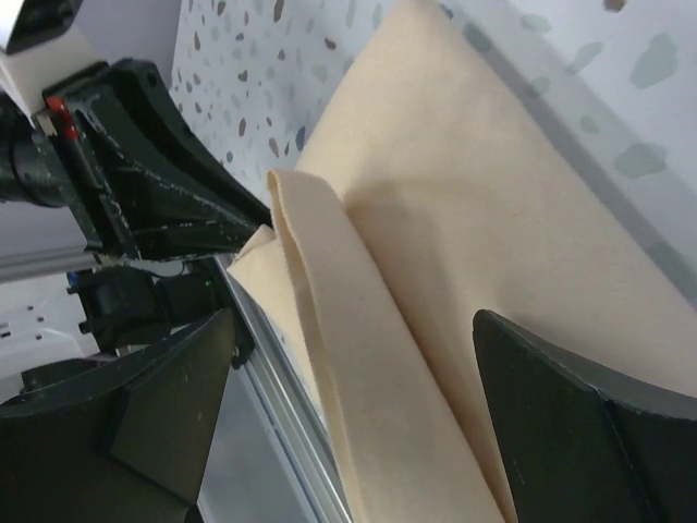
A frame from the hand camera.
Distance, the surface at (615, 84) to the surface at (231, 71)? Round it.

14 inches

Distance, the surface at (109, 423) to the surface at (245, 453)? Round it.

23 inches

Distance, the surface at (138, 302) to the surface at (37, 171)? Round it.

10 inches

